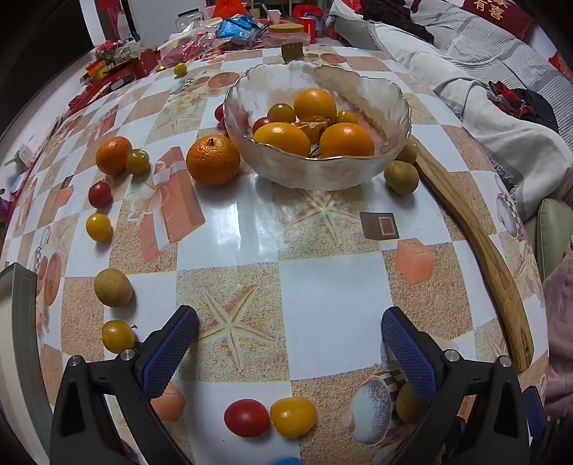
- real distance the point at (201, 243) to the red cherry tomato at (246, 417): 10.0 centimeters
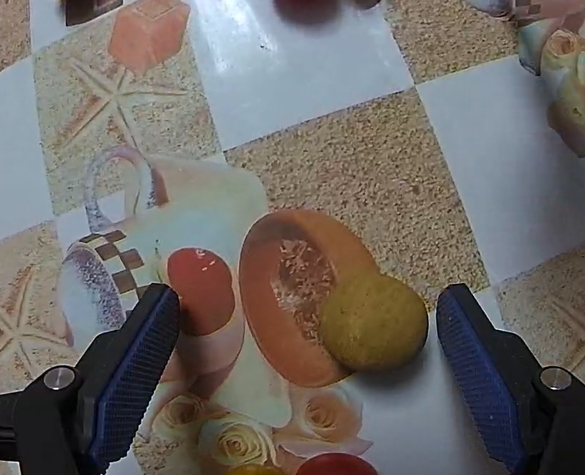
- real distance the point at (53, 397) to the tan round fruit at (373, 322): 7.3 centimeters
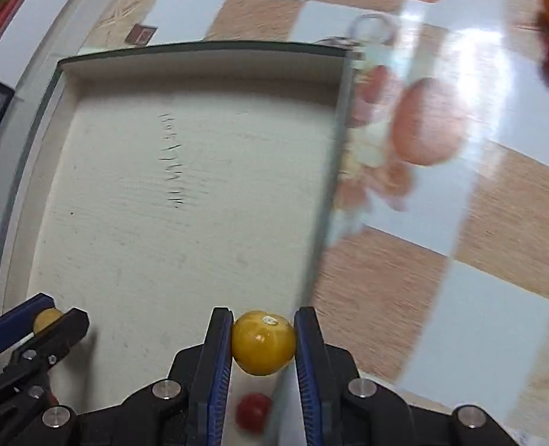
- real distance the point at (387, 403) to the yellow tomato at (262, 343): 4.5 centimeters
